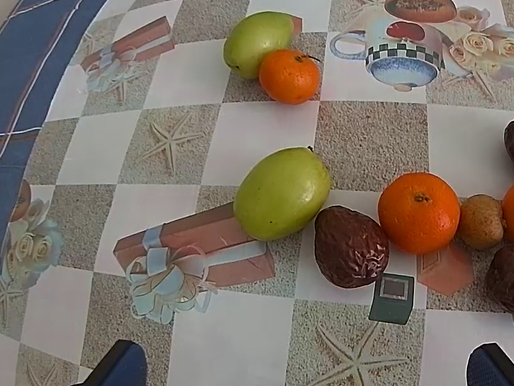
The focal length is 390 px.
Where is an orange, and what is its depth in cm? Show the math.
Location: (417, 208)
Edge pixels: (397, 178), (443, 247)
Size in pixels = √((443 - 397)² + (247 - 178)²) = 83 px
True size ≈ 3.8 cm
Distance = focal length · true size / size in pixels = 390 · 3.8 / 83 = 17.9 cm
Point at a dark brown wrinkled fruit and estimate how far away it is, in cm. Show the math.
Location: (351, 242)
Edge pixels: (351, 210), (351, 288)
Size in pixels = 288 - 210 = 78 px
True size ≈ 3.5 cm
Distance = focal length · true size / size in pixels = 390 · 3.5 / 78 = 17.5 cm
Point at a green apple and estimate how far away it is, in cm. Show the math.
Location: (284, 191)
Edge pixels: (241, 226), (321, 161)
Size in pixels = √((321 - 241)² + (226 - 161)²) = 103 px
True size ≈ 4.8 cm
Distance = focal length · true size / size in pixels = 390 · 4.8 / 103 = 18.2 cm
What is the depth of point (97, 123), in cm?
25.9
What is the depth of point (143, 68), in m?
0.267
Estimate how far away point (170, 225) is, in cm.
21.7
